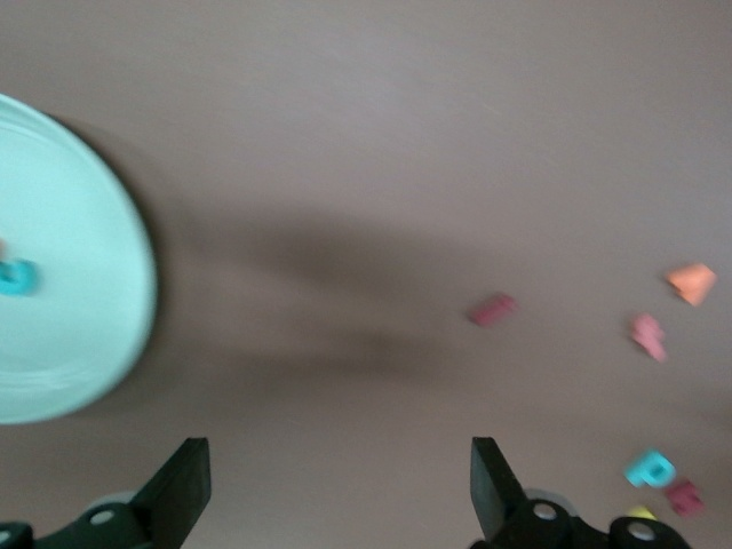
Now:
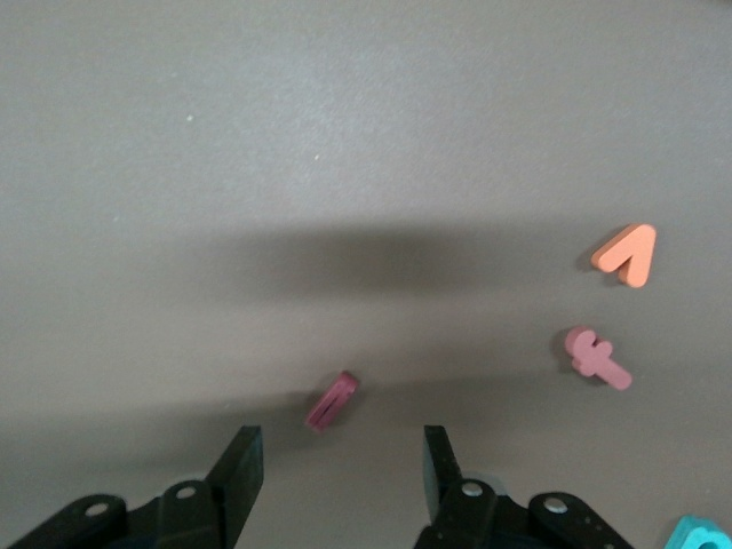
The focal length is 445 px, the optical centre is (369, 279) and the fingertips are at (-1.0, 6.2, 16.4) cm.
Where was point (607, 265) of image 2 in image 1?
[675, 283]
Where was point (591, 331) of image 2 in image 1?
[653, 318]
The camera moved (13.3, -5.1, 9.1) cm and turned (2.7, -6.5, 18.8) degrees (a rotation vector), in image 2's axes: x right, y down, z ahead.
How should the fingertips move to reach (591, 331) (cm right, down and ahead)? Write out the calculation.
In image 1: (653, 318)
Lens distortion: small
Without the rotation = (653, 318) rotated by (-2.7, 6.5, -18.8) degrees = (730, 232)
Disparity in x = 730 - 591 = 139 px
Pixels from centre = 730 - 369 = 361 px
Depth = (focal length * move right - pixels from centre * move ahead) / disparity = (445 * 13.3 - 361 * 9.1) / 139 = (5918.5 - 3285.1) / 139 = 2633.4 / 139 = 18.9 cm
Right of the camera = (x - centre x) * depth / focal length = (591 - 369) * 18.9 / 445 = 9.4 cm
Down from the camera = (y - centre y) * depth / focal length = (331 - 279) * 18.9 / 445 = 2.2 cm
From the fingertips = (right, down, depth) - fingertips = (9.4, 2.2, 18.9) - (-1.0, 6.2, 16.4) = (10.4, -4.0, 2.5) cm
Between the fingers? no
